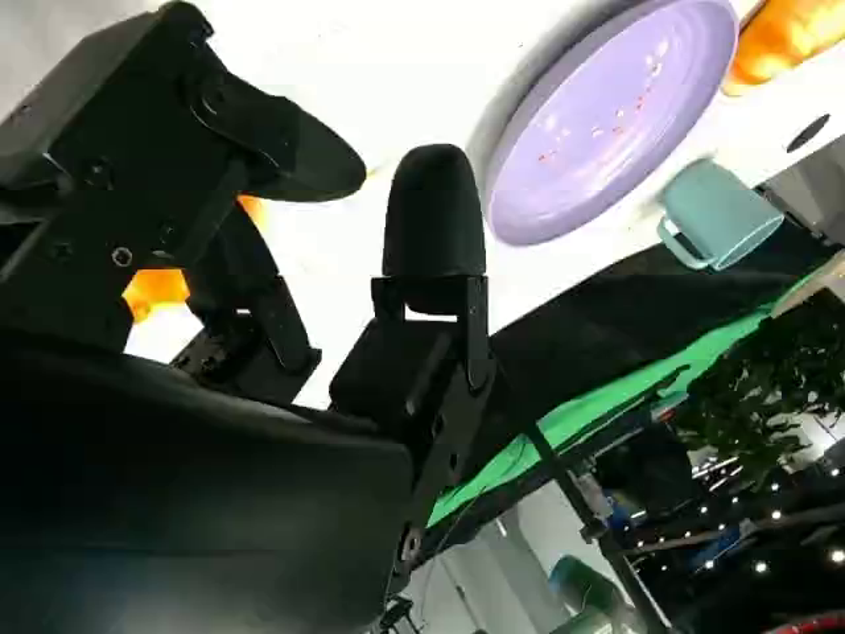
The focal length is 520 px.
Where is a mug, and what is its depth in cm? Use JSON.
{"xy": [713, 218], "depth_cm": 50.4}
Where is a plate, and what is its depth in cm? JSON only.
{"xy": [608, 119], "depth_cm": 36.4}
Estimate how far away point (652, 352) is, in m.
0.909
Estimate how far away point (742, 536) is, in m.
5.197
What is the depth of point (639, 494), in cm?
283.5
